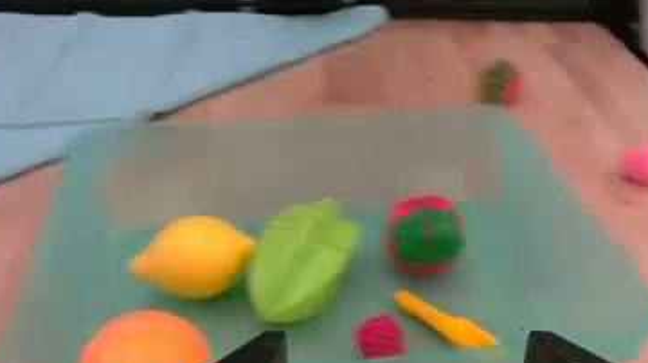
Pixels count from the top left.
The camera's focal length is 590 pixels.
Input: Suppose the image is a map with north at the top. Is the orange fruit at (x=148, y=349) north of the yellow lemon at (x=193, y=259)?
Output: no
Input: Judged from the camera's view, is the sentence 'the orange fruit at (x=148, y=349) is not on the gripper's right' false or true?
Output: true
